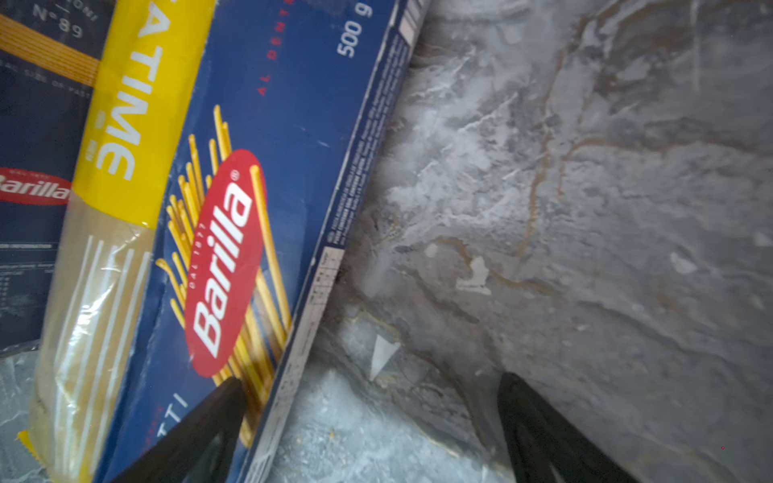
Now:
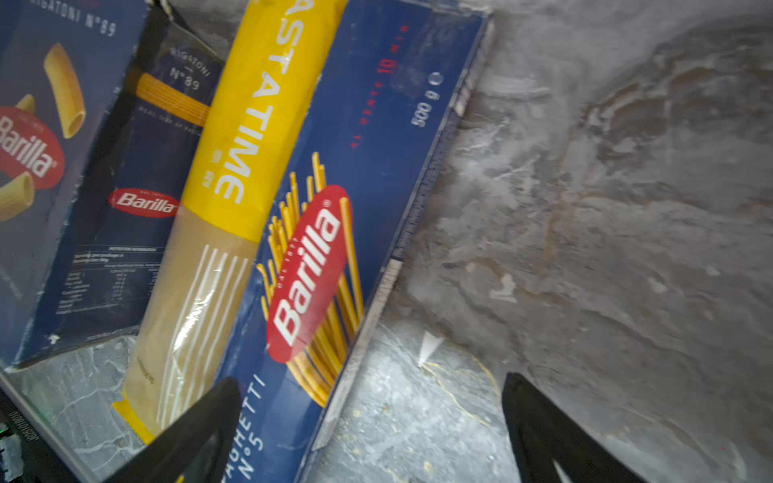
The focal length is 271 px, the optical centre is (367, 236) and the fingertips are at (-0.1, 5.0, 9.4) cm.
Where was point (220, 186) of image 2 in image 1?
[102, 158]
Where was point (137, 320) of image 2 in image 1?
[38, 334]
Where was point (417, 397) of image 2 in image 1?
[369, 420]
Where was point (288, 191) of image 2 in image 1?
[187, 161]
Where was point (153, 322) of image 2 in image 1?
[44, 337]
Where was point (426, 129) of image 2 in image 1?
[356, 59]
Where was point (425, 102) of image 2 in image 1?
[354, 20]
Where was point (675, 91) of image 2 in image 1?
out of view
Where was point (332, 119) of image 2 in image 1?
[230, 55]
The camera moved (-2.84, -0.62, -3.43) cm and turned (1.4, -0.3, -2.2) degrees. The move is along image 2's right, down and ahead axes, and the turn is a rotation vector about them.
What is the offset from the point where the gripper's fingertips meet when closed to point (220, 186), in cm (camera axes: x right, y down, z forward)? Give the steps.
Match in image 1: (102, 158)
Lens distortion: small
With the camera's turn undone = (102, 158) rotated by (-1.4, 0.3, 2.2) degrees = (110, 156)
Parallax in x = 110 - 220 = -110 px
Pixels from centre = 110 - 367 = -257 px
Depth = (focal length · move right - pixels from centre · move ahead) / parallax = (271 · (-2.84) - (-257) · (-3.43)) / (-110) = (-769.64 - 881.51) / (-110) = -1651.15 / (-110) = 15.0 cm
Right of the camera ≈ -8.2 cm
Down from the camera ≈ -2.6 cm
Offset = (right, down, depth) - fingertips = (-8.2, -2.6, 15.0) - (-0.1, 5.0, 9.4) = (-8.1, -7.6, 5.6) cm
Between the fingers? no
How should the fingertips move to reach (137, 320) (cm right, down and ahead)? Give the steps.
Match in image 1: (38, 334)
Lens distortion: small
With the camera's turn undone = (38, 334) rotated by (-1.4, 0.3, 2.2) degrees = (35, 328)
Parallax in x = 35 - 137 = -102 px
Pixels from centre = 35 - 367 = -332 px
Depth = (focal length · move right - pixels from centre · move ahead) / parallax = (271 · (-2.84) - (-332) · (-3.43)) / (-102) = (-769.64 - 1138.76) / (-102) = -1908.4 / (-102) = 18.7 cm
Right of the camera ≈ -15.9 cm
Down from the camera ≈ 5.5 cm
Offset = (right, down, depth) - fingertips = (-15.9, 5.5, 18.7) - (-0.1, 5.0, 9.4) = (-15.8, 0.5, 9.3) cm
Between the fingers? no
